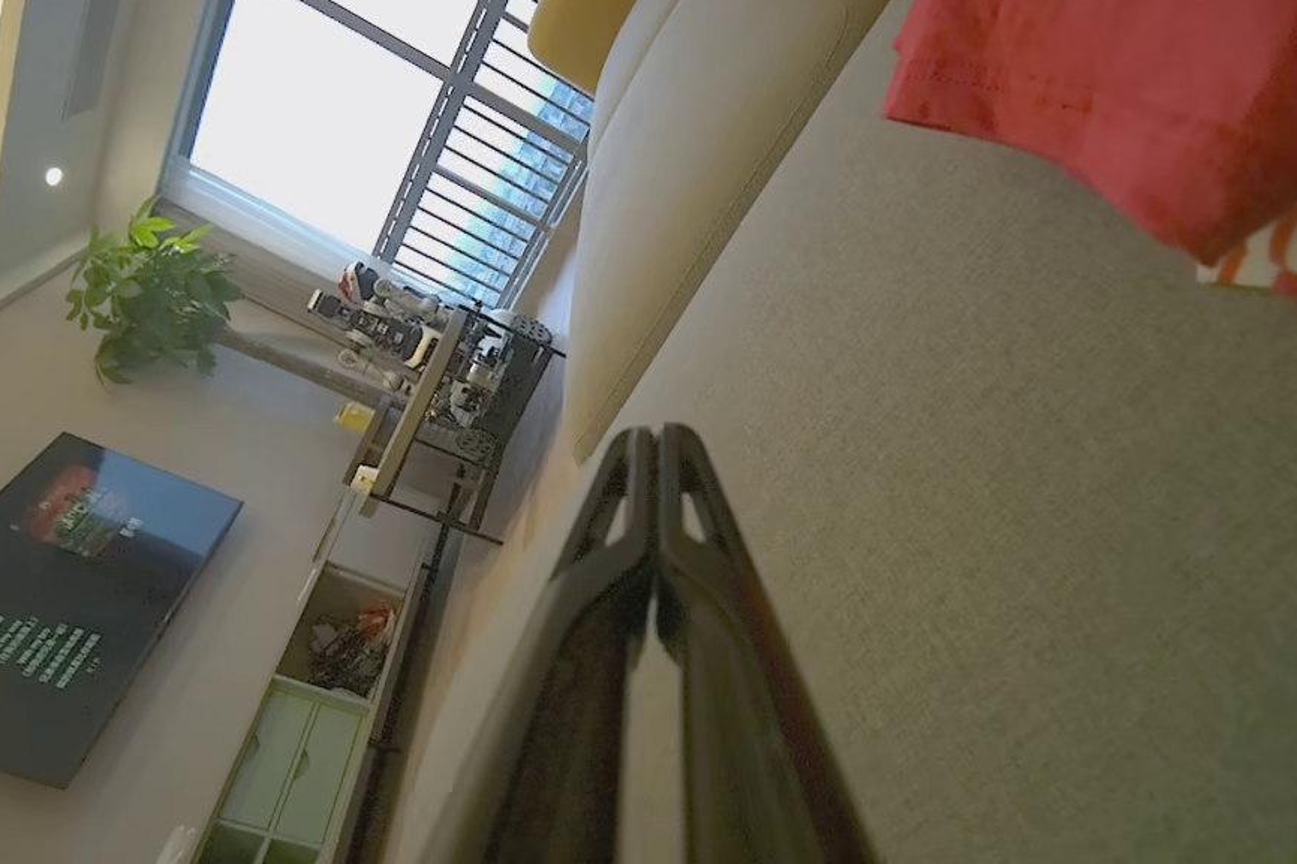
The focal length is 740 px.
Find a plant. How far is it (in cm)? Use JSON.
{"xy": [155, 289], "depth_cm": 325.7}
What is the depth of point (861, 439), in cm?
24.5
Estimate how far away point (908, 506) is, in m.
0.215
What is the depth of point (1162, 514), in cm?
15.4
